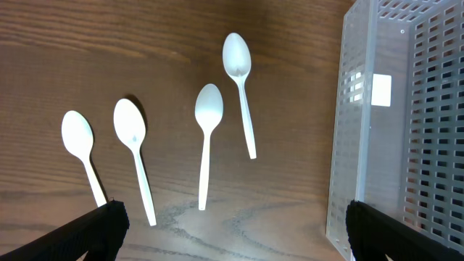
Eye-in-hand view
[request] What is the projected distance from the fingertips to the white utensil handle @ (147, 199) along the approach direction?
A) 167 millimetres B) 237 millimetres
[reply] A
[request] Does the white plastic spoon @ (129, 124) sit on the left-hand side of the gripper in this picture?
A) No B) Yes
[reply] B
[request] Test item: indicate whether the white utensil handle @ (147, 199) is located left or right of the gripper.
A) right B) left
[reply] B
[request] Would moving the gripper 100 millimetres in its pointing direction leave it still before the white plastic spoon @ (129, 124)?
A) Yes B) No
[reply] A
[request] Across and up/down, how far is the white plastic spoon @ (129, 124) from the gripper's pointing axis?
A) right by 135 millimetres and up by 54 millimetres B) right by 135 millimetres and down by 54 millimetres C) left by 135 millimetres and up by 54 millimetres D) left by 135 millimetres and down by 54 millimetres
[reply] D
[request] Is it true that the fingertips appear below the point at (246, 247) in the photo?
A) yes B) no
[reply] B
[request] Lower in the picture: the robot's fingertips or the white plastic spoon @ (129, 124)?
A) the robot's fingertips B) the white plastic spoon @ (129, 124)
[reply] A
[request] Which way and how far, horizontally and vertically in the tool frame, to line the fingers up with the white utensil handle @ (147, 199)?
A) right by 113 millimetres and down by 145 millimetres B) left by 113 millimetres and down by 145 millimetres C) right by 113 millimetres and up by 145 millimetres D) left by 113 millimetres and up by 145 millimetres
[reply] B
